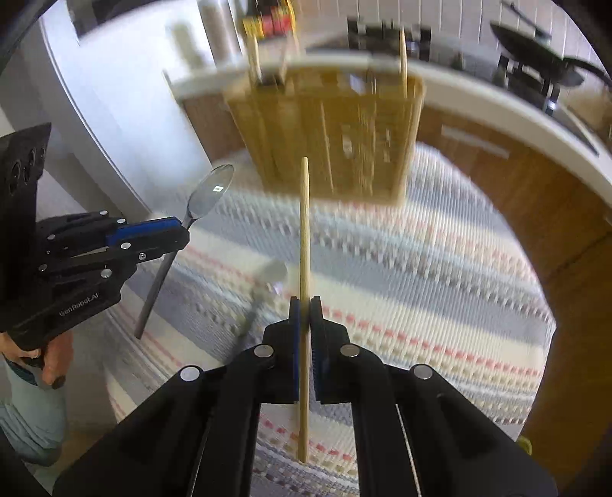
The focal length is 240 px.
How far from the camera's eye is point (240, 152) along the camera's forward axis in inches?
14.58

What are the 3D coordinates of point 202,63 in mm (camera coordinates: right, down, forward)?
(-299, -538, 473)

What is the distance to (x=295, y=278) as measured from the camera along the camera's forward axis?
24.1 centimetres

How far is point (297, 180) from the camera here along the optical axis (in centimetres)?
26.9

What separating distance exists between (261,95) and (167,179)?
52.5cm

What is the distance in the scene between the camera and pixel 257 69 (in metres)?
0.199

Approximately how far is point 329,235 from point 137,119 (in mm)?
544

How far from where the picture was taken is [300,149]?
0.737ft

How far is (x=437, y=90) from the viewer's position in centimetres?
25.9

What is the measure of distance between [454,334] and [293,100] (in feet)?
0.850

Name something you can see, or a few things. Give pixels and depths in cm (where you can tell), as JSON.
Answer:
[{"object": "spoon", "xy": [212, 189], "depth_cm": 19.2}, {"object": "wooden chopstick", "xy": [304, 214]}, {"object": "striped woven mat", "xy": [421, 268], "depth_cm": 22.2}]

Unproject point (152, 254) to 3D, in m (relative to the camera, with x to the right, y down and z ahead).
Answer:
(-0.121, 0.005, 0.157)

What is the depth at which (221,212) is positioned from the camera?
12.02 inches

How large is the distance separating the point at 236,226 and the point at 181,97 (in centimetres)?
47.1

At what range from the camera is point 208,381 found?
65 millimetres

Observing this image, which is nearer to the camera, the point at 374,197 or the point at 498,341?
the point at 498,341

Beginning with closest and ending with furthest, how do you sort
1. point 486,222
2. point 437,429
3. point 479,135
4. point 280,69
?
point 437,429
point 280,69
point 486,222
point 479,135
